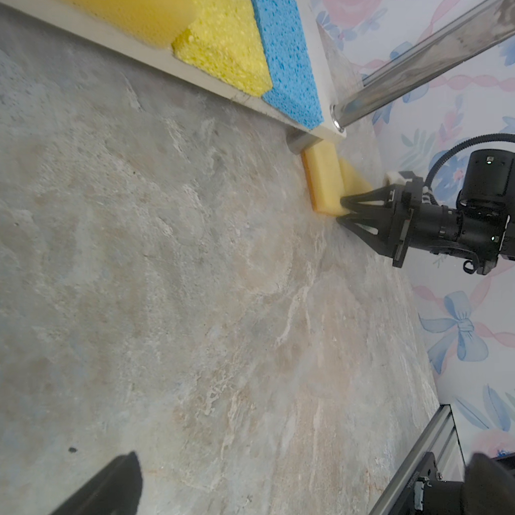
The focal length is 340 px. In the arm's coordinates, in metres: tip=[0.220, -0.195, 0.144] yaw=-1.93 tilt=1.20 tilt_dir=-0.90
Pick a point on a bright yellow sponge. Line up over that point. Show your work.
Bright yellow sponge: at (220, 45)
Going straight down, the gripper lands at: (77, 471)
Offset right in the image ≈ -0.012 m (measured parallel to the ground, though from here the point appears right of the landing spot)
Offset up in the image ≈ 0.215 m
Image right, in the arm's axes = (cos(yaw), sin(yaw)) = (cos(-1.93), sin(-1.93)) = (-0.352, -0.936)
Image up, in the arm's axes = (-sin(yaw), cos(yaw)) = (0.936, -0.352)
Move = offset right × image right + offset up × image up = -0.012 × (-0.352, -0.936) + 0.215 × (0.936, -0.352) = (0.205, -0.064) m
New position = tip + move = (0.220, -0.195) + (0.205, -0.064) = (0.425, -0.259) m
Length of the move = √(0.205² + (-0.064)²) = 0.215 m
Lined up already (within 0.02 m)? 0.215 ≥ 0.02, so no
